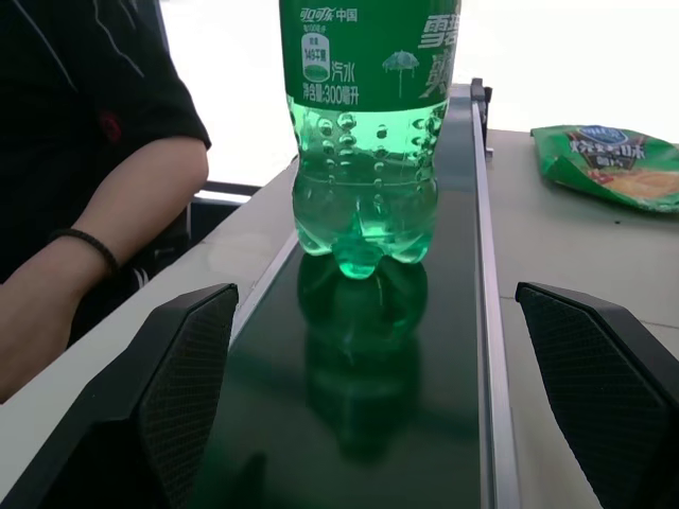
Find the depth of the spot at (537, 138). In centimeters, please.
About 45.4 centimeters from the camera.
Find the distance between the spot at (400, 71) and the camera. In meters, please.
The camera is 0.138 meters from the spot at (400, 71).
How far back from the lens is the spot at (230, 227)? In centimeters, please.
The spot at (230, 227) sits about 33.7 centimeters away.
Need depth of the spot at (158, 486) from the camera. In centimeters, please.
Roughly 6.0 centimeters.
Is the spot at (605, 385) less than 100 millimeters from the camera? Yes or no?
Yes
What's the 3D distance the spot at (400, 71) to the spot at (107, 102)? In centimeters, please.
Approximately 39.9 centimeters.
